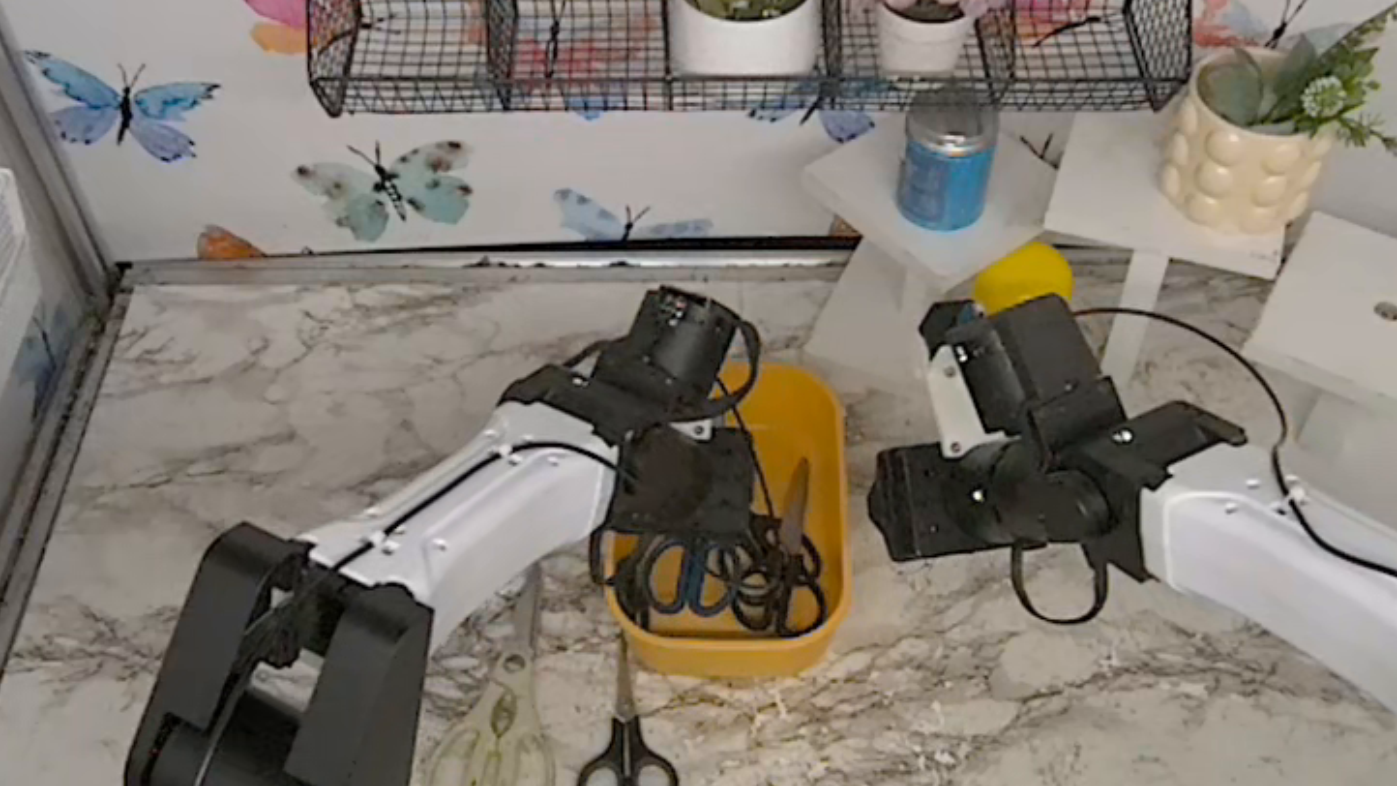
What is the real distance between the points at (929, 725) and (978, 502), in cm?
23.4
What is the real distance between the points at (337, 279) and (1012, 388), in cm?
70.2
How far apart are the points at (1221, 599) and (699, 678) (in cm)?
43.5
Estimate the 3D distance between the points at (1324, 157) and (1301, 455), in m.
0.280
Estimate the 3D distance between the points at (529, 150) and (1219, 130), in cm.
56.1
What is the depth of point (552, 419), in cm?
71.1
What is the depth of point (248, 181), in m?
1.219
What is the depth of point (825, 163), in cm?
109.6
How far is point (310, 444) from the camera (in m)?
1.130
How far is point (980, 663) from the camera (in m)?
1.007
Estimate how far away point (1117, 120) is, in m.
0.972
